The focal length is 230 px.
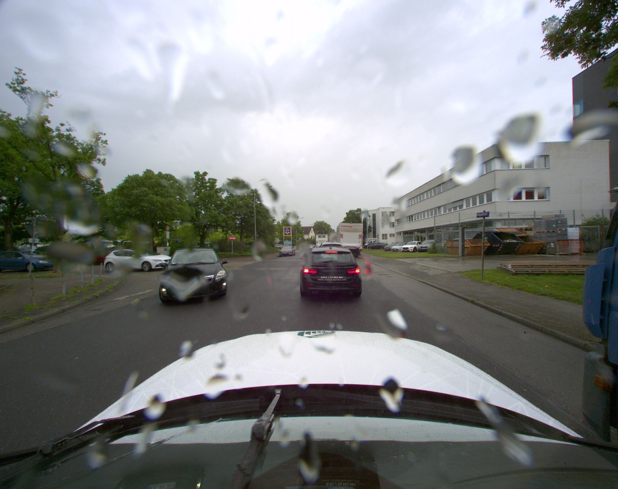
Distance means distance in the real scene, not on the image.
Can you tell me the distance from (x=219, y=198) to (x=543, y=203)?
122 ft

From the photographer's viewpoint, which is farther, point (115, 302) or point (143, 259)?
point (143, 259)

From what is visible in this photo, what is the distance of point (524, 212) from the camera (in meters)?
26.6

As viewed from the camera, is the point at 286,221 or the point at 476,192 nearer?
the point at 476,192

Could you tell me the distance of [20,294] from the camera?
297 inches

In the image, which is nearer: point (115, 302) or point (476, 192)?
point (115, 302)

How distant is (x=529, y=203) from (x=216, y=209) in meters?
35.9

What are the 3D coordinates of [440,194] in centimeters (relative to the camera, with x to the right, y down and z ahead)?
(2155, -815, 3905)

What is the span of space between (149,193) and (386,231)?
68.3m

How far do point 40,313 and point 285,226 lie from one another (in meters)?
57.4

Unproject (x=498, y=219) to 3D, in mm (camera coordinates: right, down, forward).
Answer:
(21571, -2732, 27000)

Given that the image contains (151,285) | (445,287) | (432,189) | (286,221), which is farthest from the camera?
(286,221)

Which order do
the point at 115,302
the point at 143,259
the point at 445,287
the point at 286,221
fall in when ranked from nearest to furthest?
the point at 115,302, the point at 445,287, the point at 143,259, the point at 286,221

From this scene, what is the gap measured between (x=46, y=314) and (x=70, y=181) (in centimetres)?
1125

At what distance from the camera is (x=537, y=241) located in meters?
20.4

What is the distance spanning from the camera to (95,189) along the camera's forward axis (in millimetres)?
27309

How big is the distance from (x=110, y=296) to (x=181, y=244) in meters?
22.2

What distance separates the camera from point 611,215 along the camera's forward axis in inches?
59.5

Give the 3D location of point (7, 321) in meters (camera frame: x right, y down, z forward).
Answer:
(-6.48, 1.63, 4.89)

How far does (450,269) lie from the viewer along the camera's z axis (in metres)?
12.3

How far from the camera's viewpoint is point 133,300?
6895mm

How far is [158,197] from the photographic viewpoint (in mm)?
19661

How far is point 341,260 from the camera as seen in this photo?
6.80 meters
